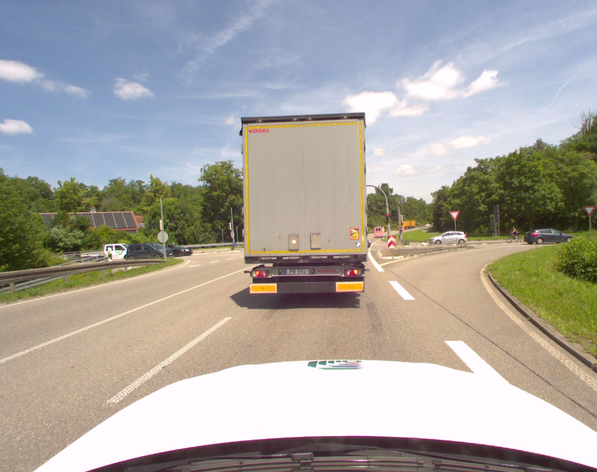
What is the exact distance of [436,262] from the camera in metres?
16.6

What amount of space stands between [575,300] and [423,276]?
19.4ft

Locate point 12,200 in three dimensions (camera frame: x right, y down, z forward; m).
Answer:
(-14.21, -1.78, 18.19)

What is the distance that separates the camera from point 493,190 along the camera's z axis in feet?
154

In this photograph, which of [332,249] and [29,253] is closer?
[332,249]

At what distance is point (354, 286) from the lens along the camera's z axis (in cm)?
678

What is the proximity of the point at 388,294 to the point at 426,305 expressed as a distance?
138cm

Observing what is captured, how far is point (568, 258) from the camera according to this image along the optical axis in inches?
384

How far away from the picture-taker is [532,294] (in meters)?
6.35

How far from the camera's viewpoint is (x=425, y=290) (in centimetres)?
861

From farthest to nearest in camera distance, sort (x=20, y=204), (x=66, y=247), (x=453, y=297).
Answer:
(x=66, y=247) > (x=20, y=204) > (x=453, y=297)

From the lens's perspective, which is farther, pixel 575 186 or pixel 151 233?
pixel 151 233

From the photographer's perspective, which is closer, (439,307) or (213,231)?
(439,307)

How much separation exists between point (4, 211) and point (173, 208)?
4820 centimetres

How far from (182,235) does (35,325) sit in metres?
50.3

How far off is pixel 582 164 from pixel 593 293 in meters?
52.2

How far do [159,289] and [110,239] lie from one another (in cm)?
4987

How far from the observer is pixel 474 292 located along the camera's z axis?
7981 millimetres

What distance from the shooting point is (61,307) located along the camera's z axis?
8.33 m

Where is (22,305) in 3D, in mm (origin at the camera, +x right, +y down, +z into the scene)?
(-6849, 1705, 9062)

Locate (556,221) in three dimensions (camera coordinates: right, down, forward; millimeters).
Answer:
(50738, -2770, 60359)

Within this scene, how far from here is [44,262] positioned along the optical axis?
80.5ft

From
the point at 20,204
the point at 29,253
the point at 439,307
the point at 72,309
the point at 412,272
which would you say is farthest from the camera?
the point at 29,253
